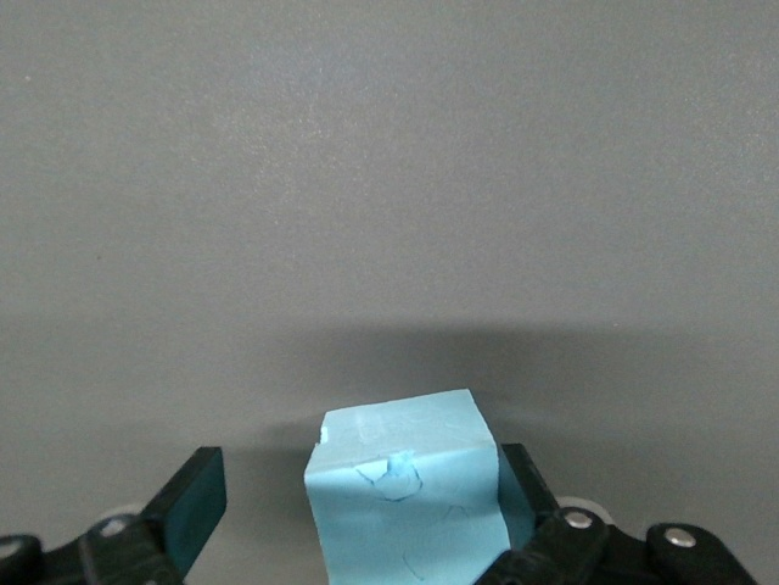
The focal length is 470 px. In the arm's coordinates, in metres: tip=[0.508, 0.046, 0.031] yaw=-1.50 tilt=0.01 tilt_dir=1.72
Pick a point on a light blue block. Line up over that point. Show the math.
Light blue block: at (402, 472)
Going straight down, the gripper lands at: (363, 476)
Gap right in the image ≈ 0.014 m
Gap up in the image ≈ 0.010 m
Image right, in the arm's axes = (cos(yaw), sin(yaw)) = (cos(-1.50), sin(-1.50)) = (0.071, -0.997)
Image up, in the arm's axes = (-sin(yaw), cos(yaw)) = (0.997, 0.071)
Move = gap right · image right + gap up · image up = 0.014 · (0.071, -0.997) + 0.010 · (0.997, 0.071) = (0.011, -0.013) m
Target = tip + move = (0.508, 0.046) + (0.011, -0.013) = (0.519, 0.033) m
Distance to move = √(0.011² + (-0.013)²) = 0.017 m
Lined up before moving (within 0.02 m)? 0.017 < 0.02, so yes
